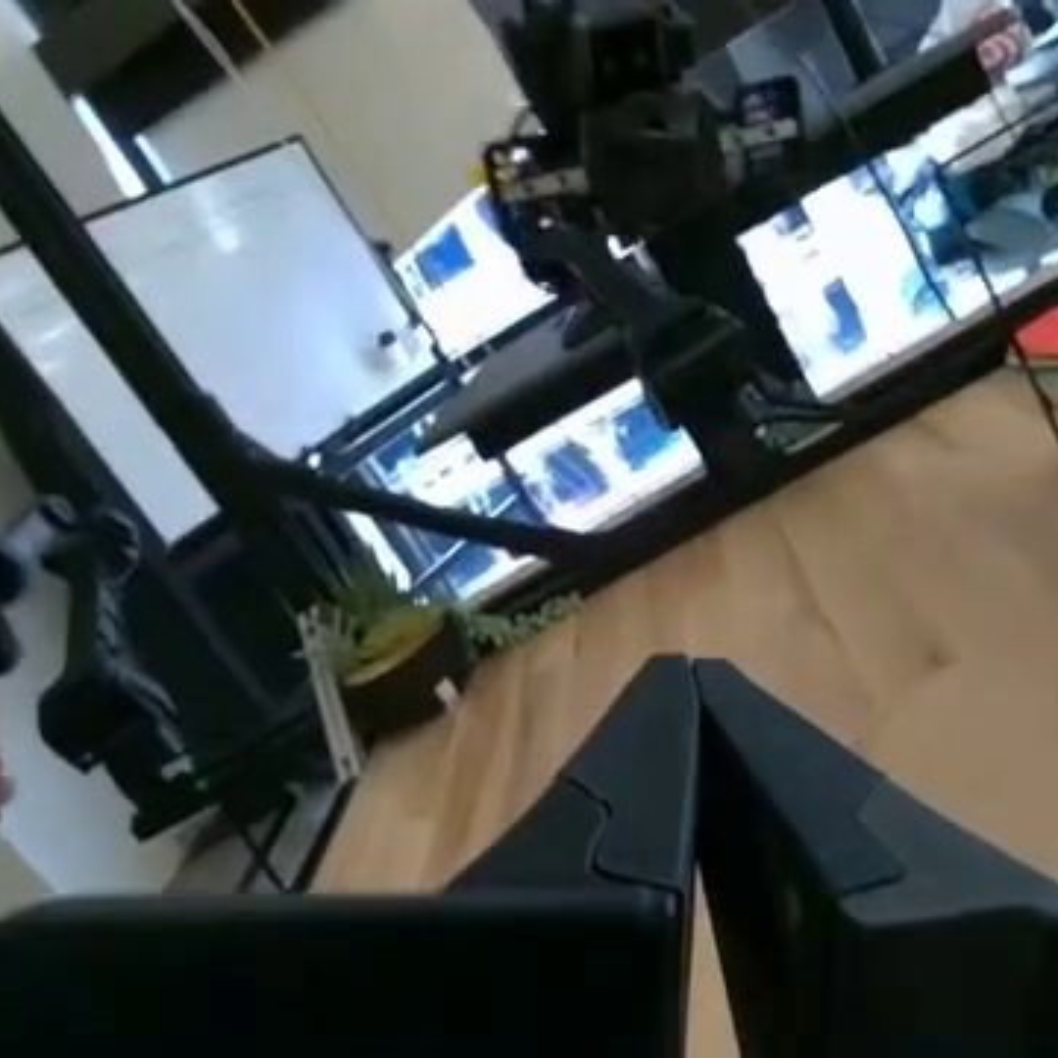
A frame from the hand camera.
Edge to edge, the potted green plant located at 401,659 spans 3.9in.
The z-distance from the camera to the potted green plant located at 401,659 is 28.0in.
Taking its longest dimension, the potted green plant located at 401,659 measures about 5.7in.
